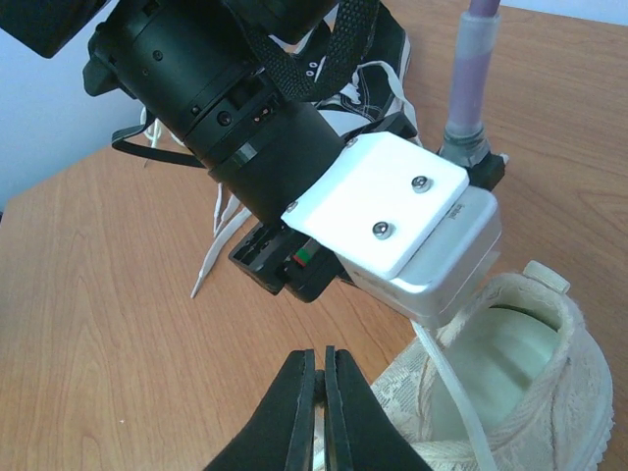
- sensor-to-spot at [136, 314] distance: 32.5 cm
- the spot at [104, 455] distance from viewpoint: 24.9 cm
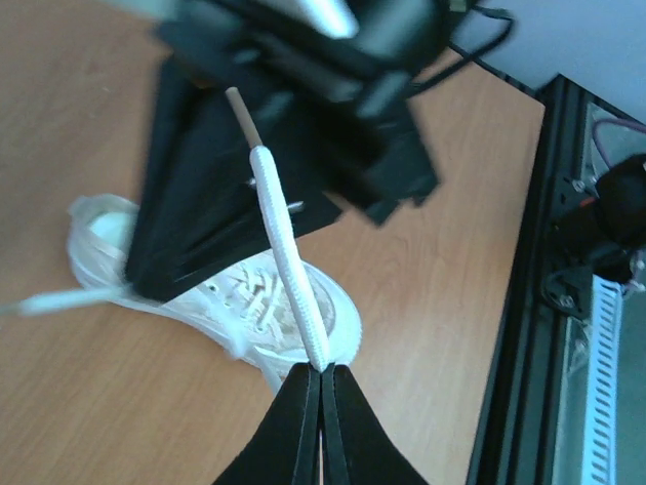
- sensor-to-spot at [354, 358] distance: 37.4 cm
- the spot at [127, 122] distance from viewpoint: 40.0 cm
